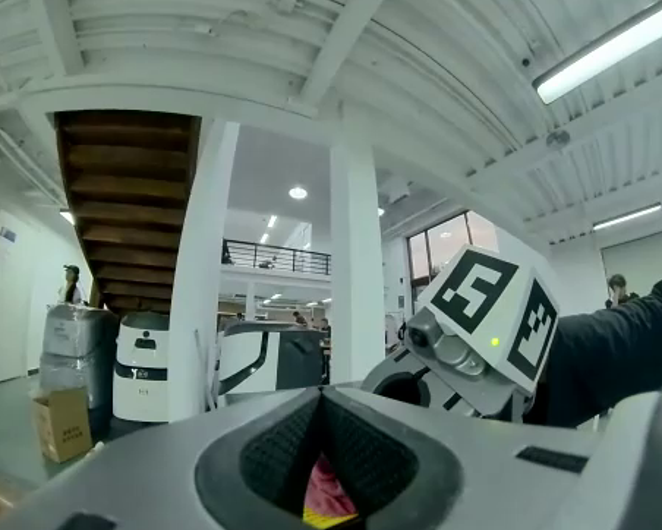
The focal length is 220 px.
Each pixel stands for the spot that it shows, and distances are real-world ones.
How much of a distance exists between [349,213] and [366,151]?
1.861ft

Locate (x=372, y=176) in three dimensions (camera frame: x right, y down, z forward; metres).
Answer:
(0.283, -0.596, 1.437)

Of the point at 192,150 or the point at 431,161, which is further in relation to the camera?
the point at 431,161

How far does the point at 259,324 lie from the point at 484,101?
236.3 centimetres

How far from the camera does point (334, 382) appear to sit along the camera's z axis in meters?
1.18

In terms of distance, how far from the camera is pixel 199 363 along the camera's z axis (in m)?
1.12

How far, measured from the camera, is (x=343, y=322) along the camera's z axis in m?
1.18

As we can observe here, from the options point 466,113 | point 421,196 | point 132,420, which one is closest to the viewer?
point 132,420

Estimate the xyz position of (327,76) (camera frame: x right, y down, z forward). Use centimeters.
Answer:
(-0.6, -115.1, 113.3)

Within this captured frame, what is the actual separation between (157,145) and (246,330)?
1678 millimetres

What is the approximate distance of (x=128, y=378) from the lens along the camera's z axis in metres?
1.15

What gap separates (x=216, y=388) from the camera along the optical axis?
1.24m

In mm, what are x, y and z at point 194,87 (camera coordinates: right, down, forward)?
(-814, -1113, 1014)

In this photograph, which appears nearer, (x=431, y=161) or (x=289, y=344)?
(x=289, y=344)

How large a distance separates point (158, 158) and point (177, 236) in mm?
844

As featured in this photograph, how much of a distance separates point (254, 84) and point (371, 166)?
95.9 cm

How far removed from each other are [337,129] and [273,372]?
5.694 feet

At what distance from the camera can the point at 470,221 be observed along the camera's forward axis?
5.88 metres

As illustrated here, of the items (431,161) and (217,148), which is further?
(431,161)

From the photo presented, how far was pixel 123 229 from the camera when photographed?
5.731 feet

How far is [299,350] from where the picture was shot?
1.39 metres

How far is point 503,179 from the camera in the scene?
1.99 m

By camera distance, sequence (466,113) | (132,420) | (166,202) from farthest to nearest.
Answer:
(166,202) → (466,113) → (132,420)
